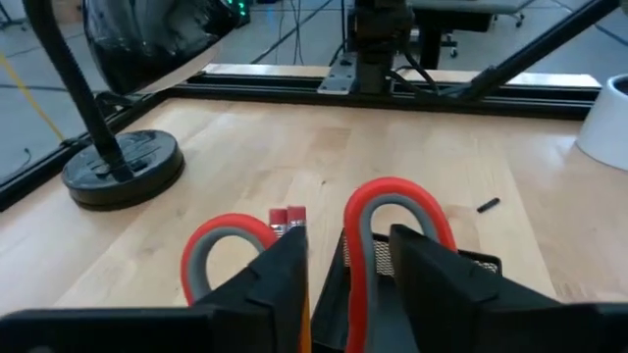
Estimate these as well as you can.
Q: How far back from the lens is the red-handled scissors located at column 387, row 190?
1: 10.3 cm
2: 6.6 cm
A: 1
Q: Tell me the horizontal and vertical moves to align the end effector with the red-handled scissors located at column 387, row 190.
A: 1.3 cm right, 1.7 cm up
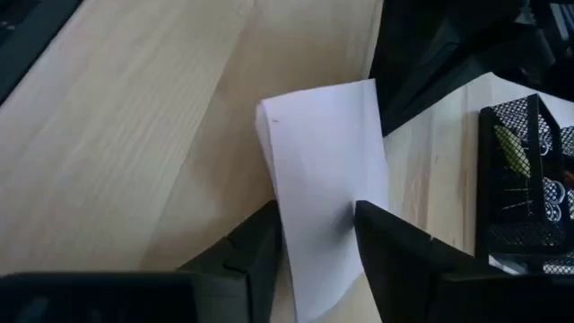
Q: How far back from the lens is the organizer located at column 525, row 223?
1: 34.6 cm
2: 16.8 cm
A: 2
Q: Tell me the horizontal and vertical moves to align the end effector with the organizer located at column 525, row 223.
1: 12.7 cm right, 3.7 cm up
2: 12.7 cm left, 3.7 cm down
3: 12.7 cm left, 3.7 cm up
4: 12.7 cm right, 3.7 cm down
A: 4
